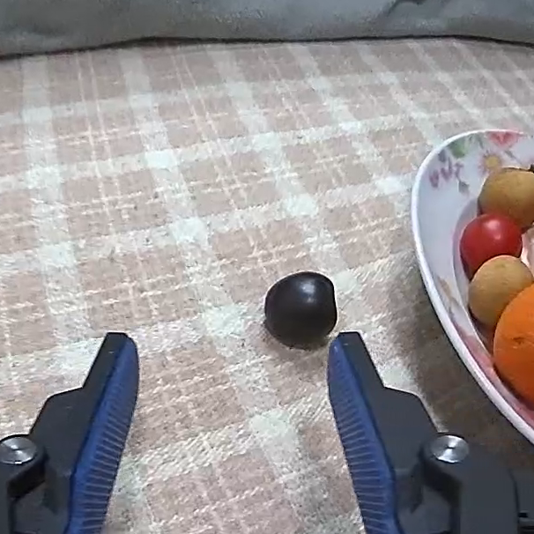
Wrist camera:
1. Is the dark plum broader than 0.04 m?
No.
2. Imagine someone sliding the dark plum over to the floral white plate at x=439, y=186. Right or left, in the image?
right
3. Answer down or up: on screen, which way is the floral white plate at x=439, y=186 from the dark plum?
up
